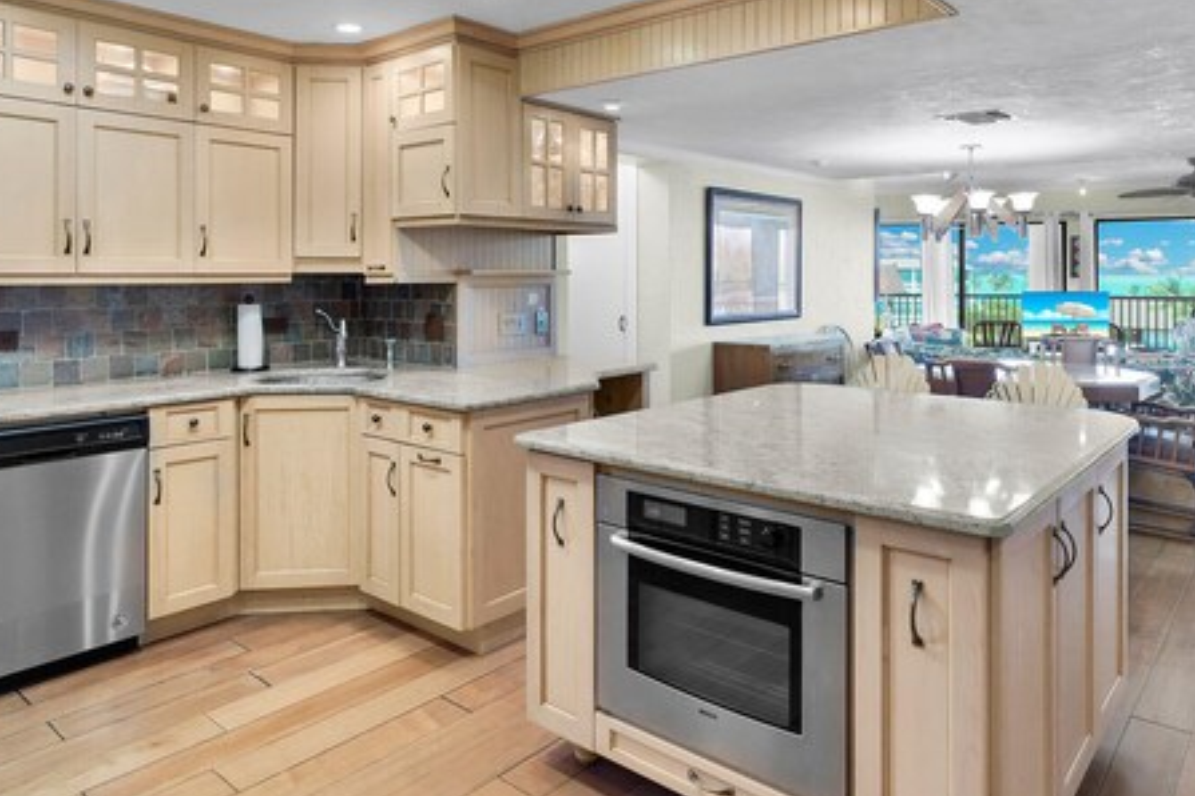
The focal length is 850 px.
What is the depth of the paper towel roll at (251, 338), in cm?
379.9
